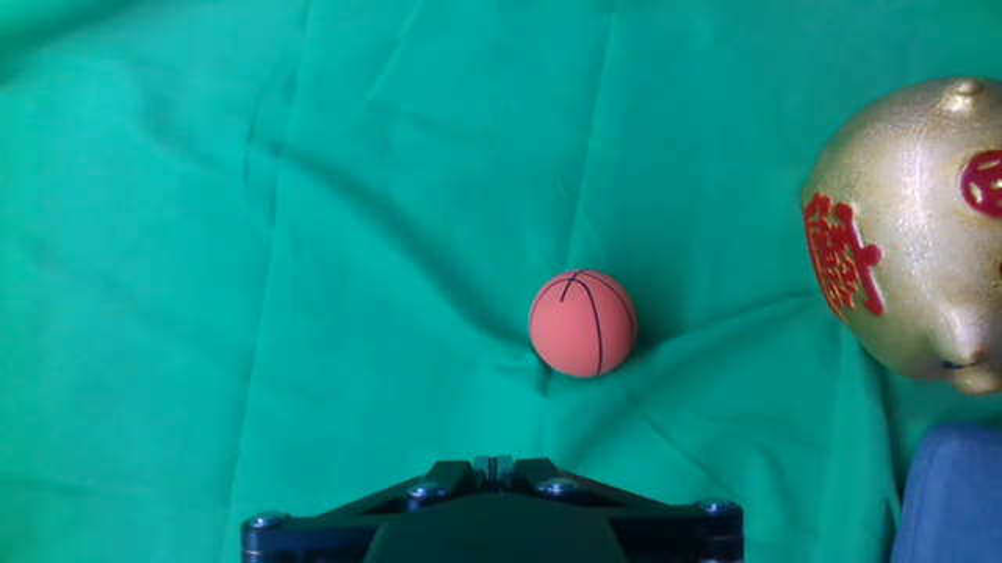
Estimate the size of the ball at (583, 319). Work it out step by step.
True size ≈ 5.8 cm
Edge pixels: (583, 269), (583, 376)
Size in pixels = 376 − 269 = 107 px
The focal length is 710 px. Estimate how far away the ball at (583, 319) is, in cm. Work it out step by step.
Depth = focal length × true size / size in pixels = 710 × 5.8 / 107 = 38.5 cm
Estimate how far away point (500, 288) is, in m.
0.425
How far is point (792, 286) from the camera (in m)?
0.427
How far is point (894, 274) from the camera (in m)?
0.330
